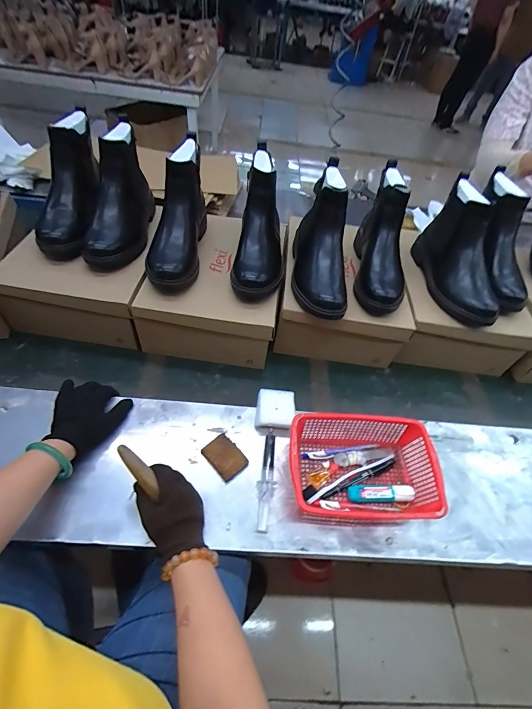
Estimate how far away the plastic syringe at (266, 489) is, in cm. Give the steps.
Edges: (271, 433), (261, 533)
True size: about 15.7 cm
Apparent size = sqrt((271 - 261)^2 + (533 - 433)^2) = 100 px
Focal length: about 340 px
Distance from the camera = focal length * true size / apparent size = 340 * 15.7 / 100 = 53.4 cm
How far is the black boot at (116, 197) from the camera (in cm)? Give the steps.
Edges: (128, 122), (106, 272)
True size: about 29.1 cm
Apparent size = sqrt((128 - 106)^2 + (272 - 122)^2) = 152 px
Distance from the camera = focal length * true size / apparent size = 340 * 29.1 / 152 = 65.1 cm
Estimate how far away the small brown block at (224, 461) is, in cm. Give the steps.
Edges: (212, 440), (239, 474)
True size: about 7.0 cm
Apparent size = sqrt((239 - 212)^2 + (474 - 440)^2) = 43 px
Distance from the camera = focal length * true size / apparent size = 340 * 7.0 / 43 = 55.3 cm
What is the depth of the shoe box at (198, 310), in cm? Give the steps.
Edges: (210, 216), (210, 362)
True size: about 31.7 cm
Apparent size = 362 - 216 = 146 px
Distance from the camera = focal length * true size / apparent size = 340 * 31.7 / 146 = 73.8 cm
